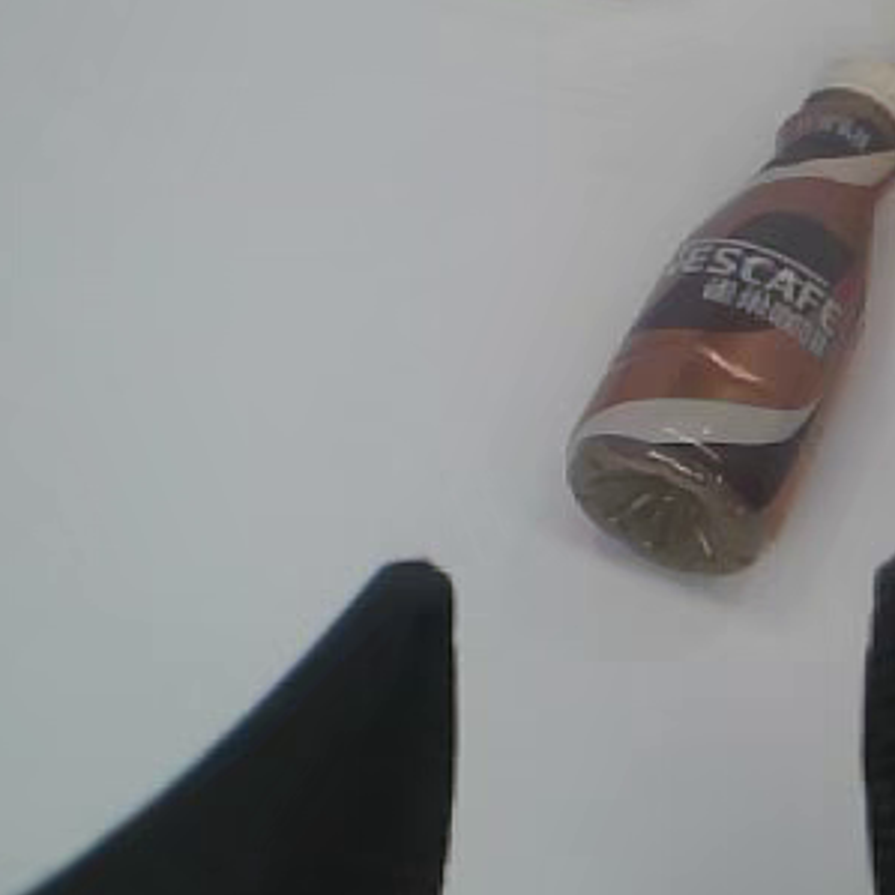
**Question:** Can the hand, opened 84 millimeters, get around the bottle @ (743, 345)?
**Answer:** Yes

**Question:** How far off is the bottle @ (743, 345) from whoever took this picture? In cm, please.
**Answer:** 36.7 centimeters

